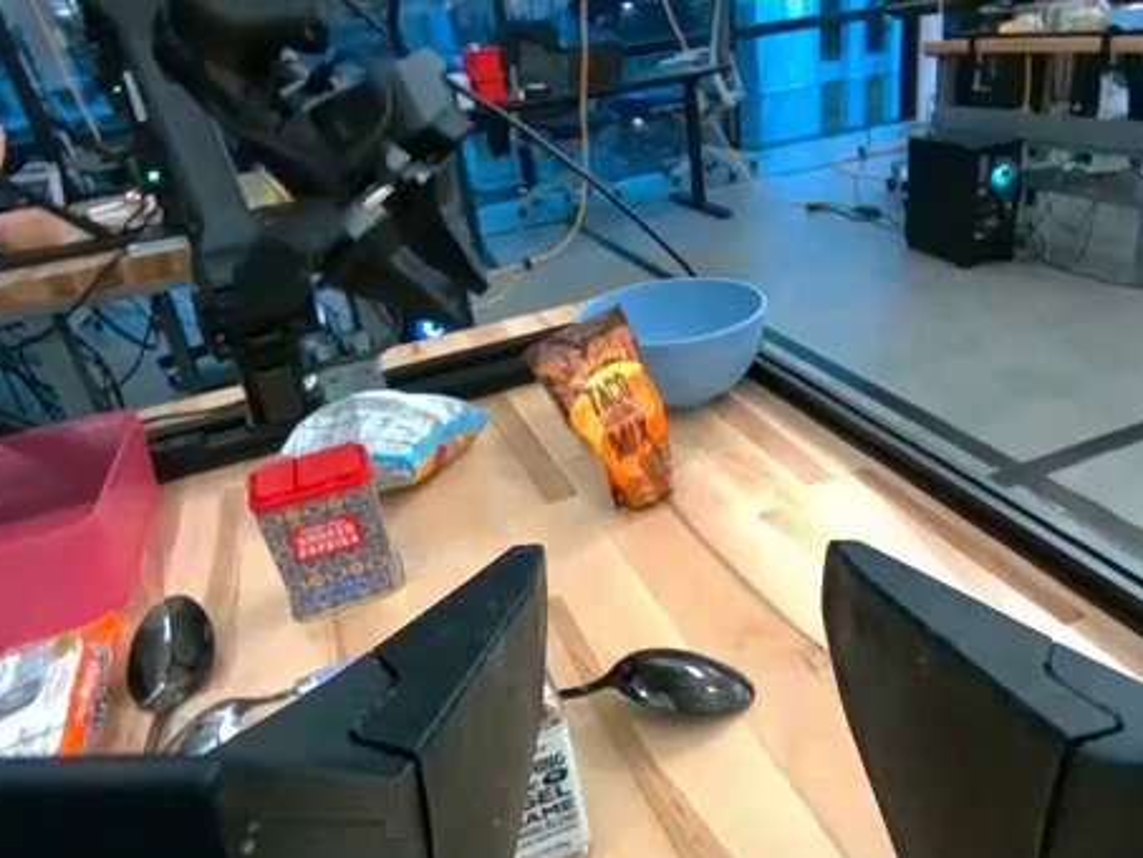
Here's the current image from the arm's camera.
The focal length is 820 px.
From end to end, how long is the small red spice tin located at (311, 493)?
88 millimeters
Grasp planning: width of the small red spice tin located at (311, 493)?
62 millimeters
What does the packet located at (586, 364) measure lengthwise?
122 millimeters
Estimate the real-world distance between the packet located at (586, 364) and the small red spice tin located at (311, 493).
177 millimeters
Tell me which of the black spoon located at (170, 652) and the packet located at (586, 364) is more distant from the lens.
the packet
